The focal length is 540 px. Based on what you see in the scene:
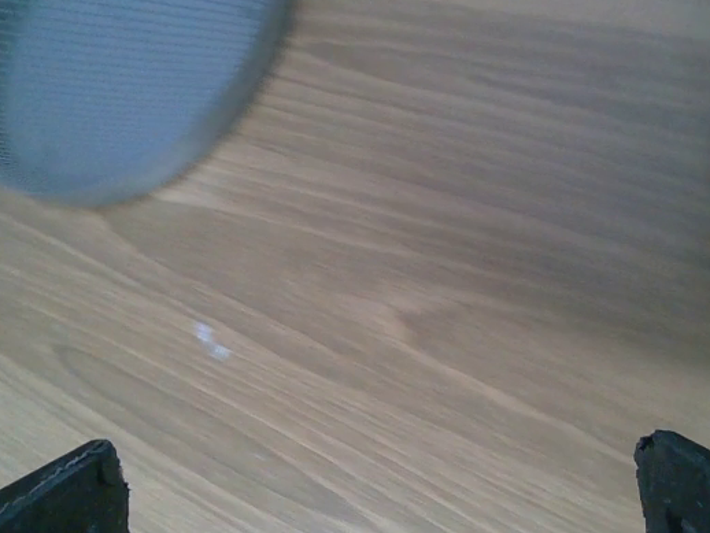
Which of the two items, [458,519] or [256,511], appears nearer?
[458,519]

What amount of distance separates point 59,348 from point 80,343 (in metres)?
0.011

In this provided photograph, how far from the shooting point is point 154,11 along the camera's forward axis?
26.6 centimetres

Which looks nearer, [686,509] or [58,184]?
[686,509]

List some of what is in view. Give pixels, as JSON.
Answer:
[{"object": "mesh bin", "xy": [89, 60]}]

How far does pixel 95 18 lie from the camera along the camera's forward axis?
28.0cm

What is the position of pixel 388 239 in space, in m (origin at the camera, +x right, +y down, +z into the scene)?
(0.013, -0.010, 0.199)

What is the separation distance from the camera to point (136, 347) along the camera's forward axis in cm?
22.5

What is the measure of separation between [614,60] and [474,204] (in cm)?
7.1

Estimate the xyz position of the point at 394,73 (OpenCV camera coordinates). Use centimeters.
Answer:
(1.6, -7.7, 21.6)

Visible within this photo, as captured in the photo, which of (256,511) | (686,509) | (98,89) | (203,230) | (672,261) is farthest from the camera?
(98,89)

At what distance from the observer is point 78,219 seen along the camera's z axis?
0.830ft

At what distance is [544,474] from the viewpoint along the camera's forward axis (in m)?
0.162

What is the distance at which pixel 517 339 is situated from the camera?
175mm

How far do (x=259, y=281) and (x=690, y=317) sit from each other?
15.1 centimetres

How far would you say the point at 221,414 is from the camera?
20.5 cm

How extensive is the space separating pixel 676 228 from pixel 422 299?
86 millimetres

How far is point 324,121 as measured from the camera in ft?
0.725
